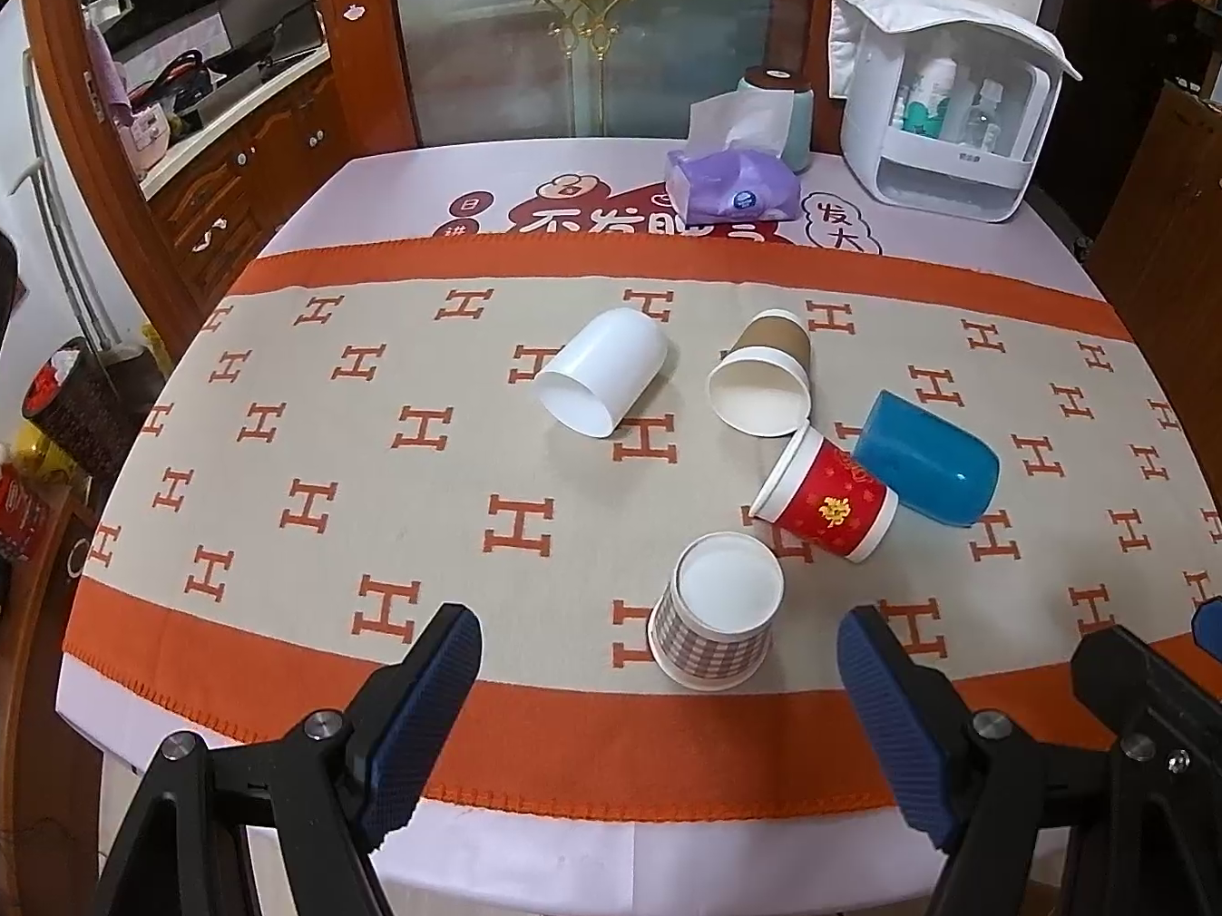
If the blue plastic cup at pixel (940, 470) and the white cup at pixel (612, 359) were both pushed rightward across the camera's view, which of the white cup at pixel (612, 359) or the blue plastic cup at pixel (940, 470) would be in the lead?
The blue plastic cup.
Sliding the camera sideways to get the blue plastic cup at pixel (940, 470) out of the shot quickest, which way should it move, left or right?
Left.
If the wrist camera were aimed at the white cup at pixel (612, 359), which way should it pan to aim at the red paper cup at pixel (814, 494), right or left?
Right.
